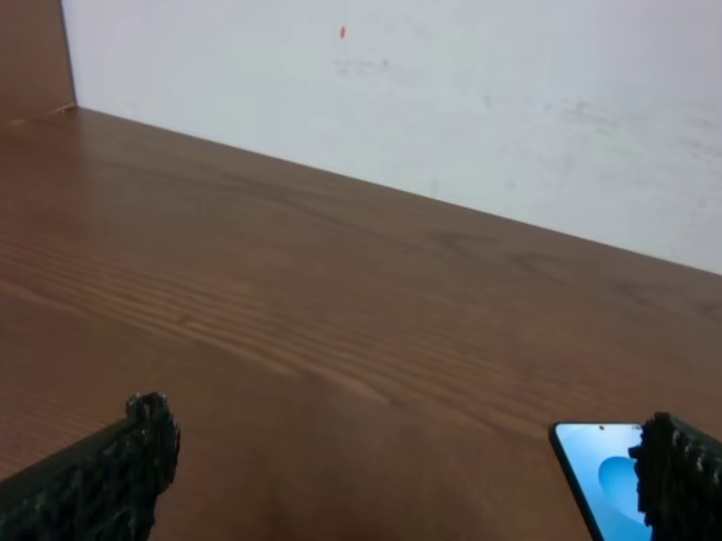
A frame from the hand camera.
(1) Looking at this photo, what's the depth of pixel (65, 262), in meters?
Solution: ~0.403 meters.
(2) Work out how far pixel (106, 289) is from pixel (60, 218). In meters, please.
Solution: ~0.120 meters.
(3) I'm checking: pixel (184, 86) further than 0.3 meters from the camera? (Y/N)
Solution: Y.
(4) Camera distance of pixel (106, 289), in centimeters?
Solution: ~38.1 centimeters.
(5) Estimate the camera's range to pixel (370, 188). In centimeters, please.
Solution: ~61.4 centimeters.
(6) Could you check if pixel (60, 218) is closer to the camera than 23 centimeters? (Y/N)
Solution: N.
